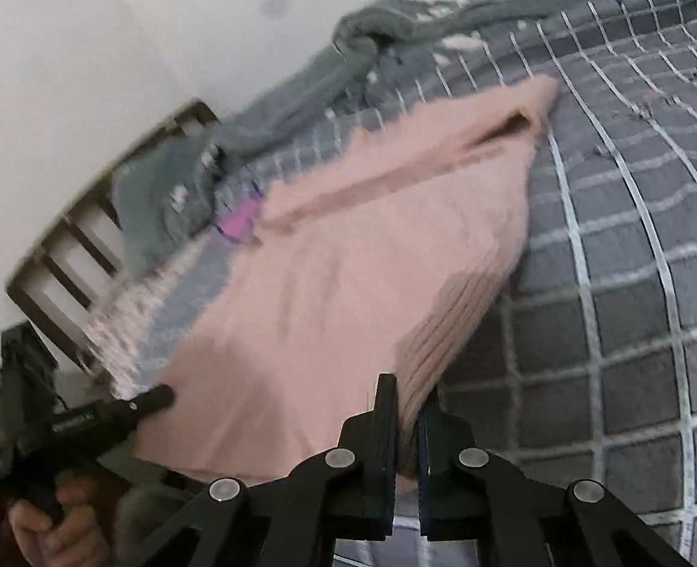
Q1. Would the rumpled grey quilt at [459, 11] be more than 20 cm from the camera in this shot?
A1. yes

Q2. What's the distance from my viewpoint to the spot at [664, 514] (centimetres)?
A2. 8.2

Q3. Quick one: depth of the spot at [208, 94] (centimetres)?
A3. 121.7

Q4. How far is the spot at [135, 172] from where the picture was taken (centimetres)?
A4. 90.6

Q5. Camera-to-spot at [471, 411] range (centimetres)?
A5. 16.4

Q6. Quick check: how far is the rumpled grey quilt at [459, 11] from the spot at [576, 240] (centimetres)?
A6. 50.9

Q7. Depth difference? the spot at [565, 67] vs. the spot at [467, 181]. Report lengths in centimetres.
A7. 8.3

